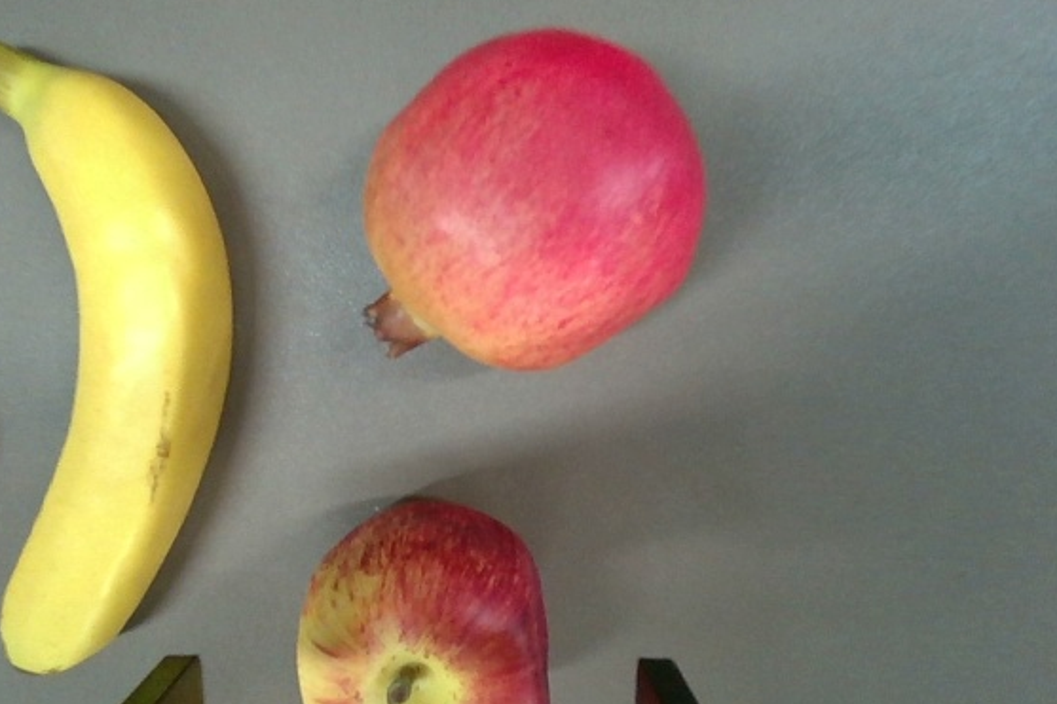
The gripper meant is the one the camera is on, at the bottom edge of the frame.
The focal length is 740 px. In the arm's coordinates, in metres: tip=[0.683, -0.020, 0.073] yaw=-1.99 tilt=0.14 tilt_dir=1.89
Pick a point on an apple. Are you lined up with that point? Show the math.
Apple: at (422, 649)
Spot straight below the gripper: (427, 669)
Offset right in the image ≈ -0.001 m
Offset up in the image ≈ 0.005 m
Image right, in the arm's axes = (cos(yaw), sin(yaw)) = (cos(-1.99), sin(-1.99)) = (-0.407, -0.913)
Image up, in the arm's axes = (-sin(yaw), cos(yaw)) = (0.913, -0.407)
Move = offset right × image right + offset up × image up = -0.001 × (-0.407, -0.913) + 0.005 × (0.913, -0.407) = (0.005, -0.001) m
Target = tip + move = (0.683, -0.020) + (0.005, -0.001) = (0.688, -0.021) m
Length of the move = √(0.005² + (-0.001)²) = 0.005 m
Lined up (within 0.02 m)? 0.005 < 0.02, so yes
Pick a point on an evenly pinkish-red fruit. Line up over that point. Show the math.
Evenly pinkish-red fruit: at (536, 194)
Spot straight below the gripper: (427, 669)
Offset right in the image ≈ 0.027 m
Offset up in the image ≈ 0.107 m
Image right, in the arm's axes = (cos(yaw), sin(yaw)) = (cos(-1.99), sin(-1.99)) = (-0.407, -0.913)
Image up, in the arm's axes = (-sin(yaw), cos(yaw)) = (0.913, -0.407)
Move = offset right × image right + offset up × image up = 0.027 × (-0.407, -0.913) + 0.107 × (0.913, -0.407) = (0.087, -0.068) m
Target = tip + move = (0.683, -0.020) + (0.087, -0.068) = (0.770, -0.088) m
Length of the move = √(0.087² + (-0.068)²) = 0.110 m
Lined up before the move (within 0.02 m)? 0.110 ≥ 0.02, so no
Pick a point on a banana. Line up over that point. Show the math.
Banana: at (118, 355)
Spot straight below the gripper: (427, 669)
Offset right in the image ≈ -0.084 m
Offset up in the image ≈ 0.073 m
Image right, in the arm's axes = (cos(yaw), sin(yaw)) = (cos(-1.99), sin(-1.99)) = (-0.407, -0.913)
Image up, in the arm's axes = (-sin(yaw), cos(yaw)) = (0.913, -0.407)
Move = offset right × image right + offset up × image up = -0.084 × (-0.407, -0.913) + 0.073 × (0.913, -0.407) = (0.101, 0.047) m
Target = tip + move = (0.683, -0.020) + (0.101, 0.047) = (0.784, 0.027) m
Length of the move = √(0.101² + 0.047²) = 0.111 m
Lined up before the move (within 0.02 m)? 0.111 ≥ 0.02, so no
